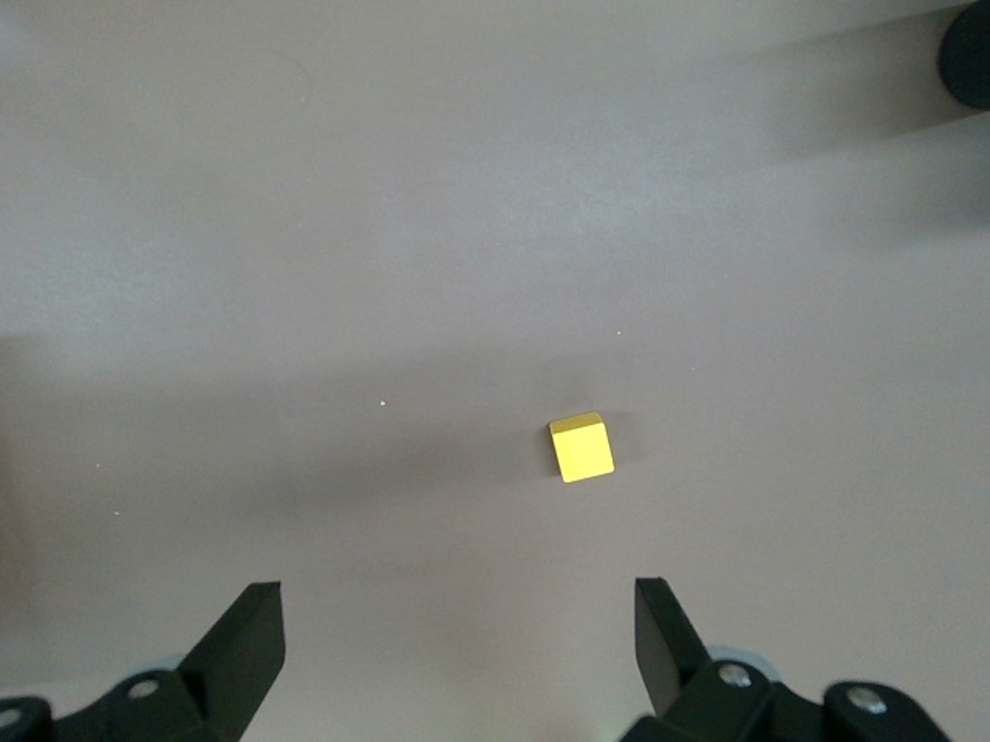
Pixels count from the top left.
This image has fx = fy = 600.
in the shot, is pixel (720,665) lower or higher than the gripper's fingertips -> Lower.
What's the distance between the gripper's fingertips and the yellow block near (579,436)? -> Roughly 40.1 cm.
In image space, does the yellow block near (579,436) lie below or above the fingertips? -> Above.
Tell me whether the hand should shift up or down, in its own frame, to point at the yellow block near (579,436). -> Down.
